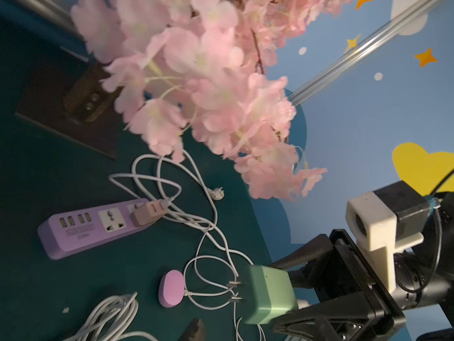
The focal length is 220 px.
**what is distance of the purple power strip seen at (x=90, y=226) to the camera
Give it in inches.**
12.4 in

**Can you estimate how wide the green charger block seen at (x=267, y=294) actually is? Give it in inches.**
1.8 in

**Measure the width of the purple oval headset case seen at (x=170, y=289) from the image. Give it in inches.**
1.8 in

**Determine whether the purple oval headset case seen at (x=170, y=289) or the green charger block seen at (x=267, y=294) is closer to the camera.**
The green charger block

